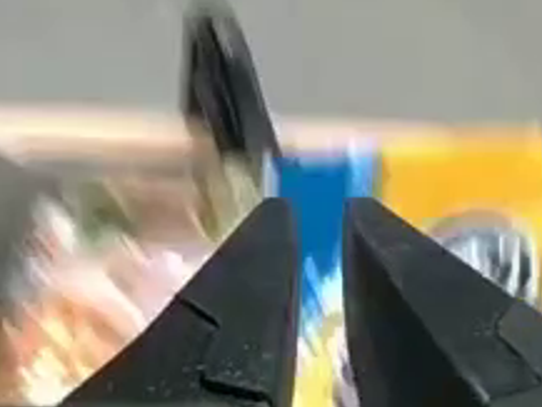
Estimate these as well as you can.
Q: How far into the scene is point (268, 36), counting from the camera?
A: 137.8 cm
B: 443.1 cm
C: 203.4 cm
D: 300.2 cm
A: A
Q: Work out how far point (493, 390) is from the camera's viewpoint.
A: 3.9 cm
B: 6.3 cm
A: B
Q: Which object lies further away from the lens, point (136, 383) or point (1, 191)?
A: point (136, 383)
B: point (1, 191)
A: B
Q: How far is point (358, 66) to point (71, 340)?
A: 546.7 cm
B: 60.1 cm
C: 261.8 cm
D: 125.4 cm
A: D
